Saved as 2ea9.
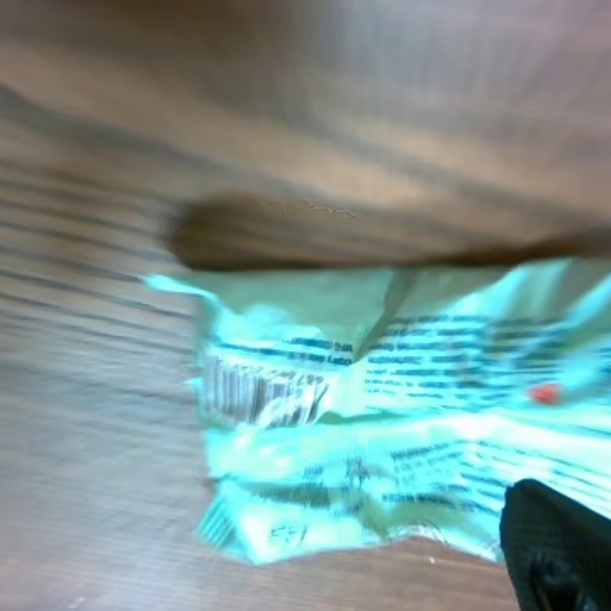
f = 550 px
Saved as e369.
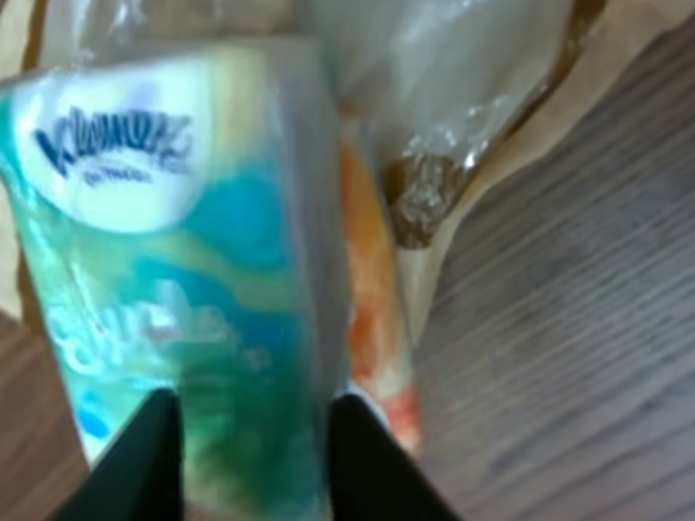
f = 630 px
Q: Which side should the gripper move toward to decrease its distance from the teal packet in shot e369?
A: left
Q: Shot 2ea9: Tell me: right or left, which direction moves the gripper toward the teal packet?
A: right
